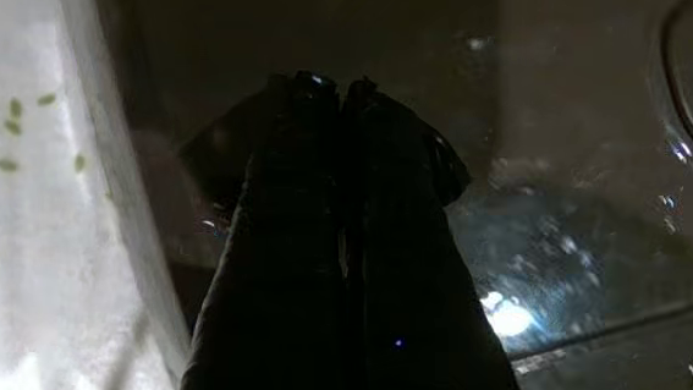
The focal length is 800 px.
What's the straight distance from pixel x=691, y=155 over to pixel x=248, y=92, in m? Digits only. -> 0.097
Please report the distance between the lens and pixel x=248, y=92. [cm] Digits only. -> 16.3
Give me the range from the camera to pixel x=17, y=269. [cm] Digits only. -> 32.9
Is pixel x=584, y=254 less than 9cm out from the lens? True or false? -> false
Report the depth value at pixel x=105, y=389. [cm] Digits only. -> 33.1
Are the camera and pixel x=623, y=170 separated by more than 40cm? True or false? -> false
